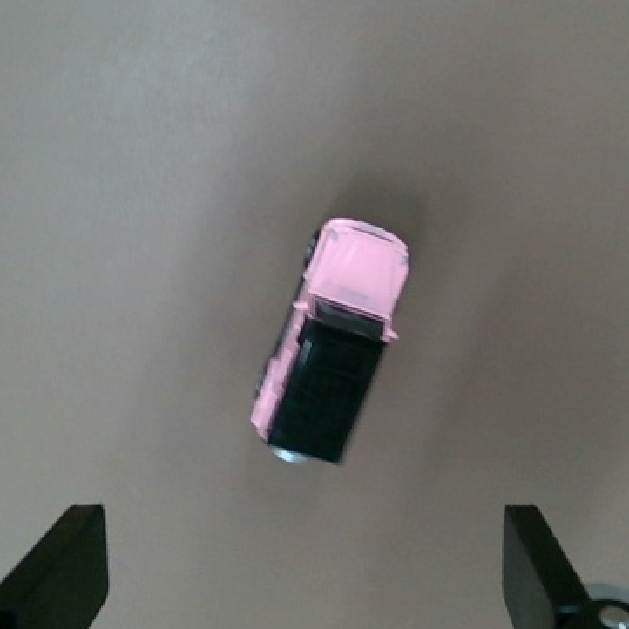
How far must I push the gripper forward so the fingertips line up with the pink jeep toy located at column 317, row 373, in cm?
around 17.2 cm

